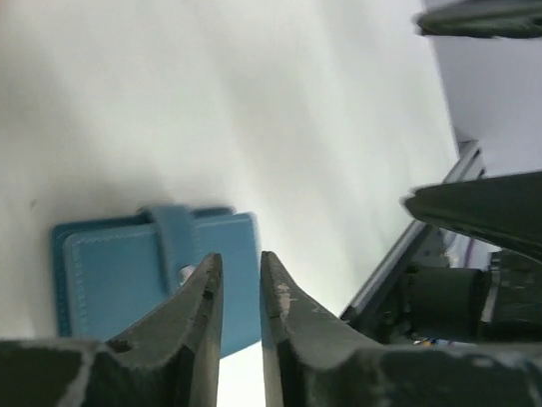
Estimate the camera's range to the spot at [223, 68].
The camera is 252 millimeters from the spot at [223, 68].
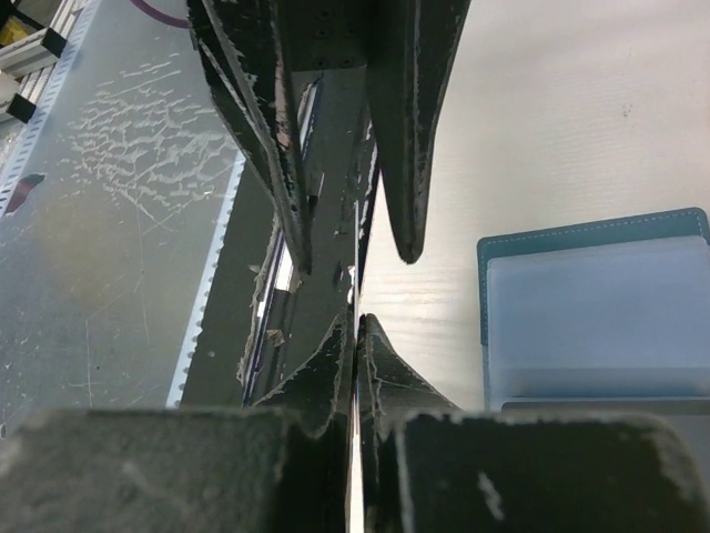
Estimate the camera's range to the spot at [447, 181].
The camera is 289 millimeters from the spot at [447, 181].
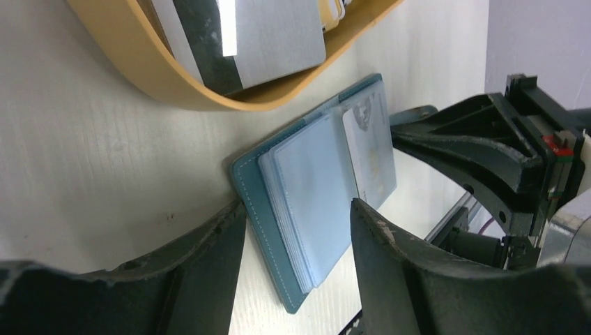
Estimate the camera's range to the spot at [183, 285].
The camera is 70 millimeters from the spot at [183, 285].
